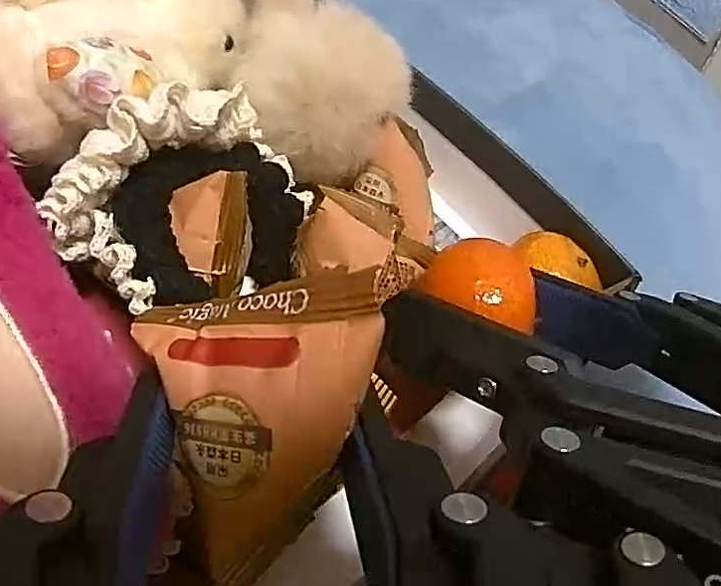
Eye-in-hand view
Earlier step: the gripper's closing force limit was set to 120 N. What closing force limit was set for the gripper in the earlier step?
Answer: The closing force limit was set to 120 N.
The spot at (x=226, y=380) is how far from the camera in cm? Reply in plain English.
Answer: That's 9.8 cm.
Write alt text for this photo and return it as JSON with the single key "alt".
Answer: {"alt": "Black robot grippers among snack packs, orange fruits and soft plush items in a box"}
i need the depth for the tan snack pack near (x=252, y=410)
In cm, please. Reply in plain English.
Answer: Depth: 9.8 cm.
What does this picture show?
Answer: Black gripper jaws reach into a dark-edged container holding orange and brown snack packs, plush items, a black and white ruffled crocheted item and two orange fruits.
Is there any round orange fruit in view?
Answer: Yes, there is.
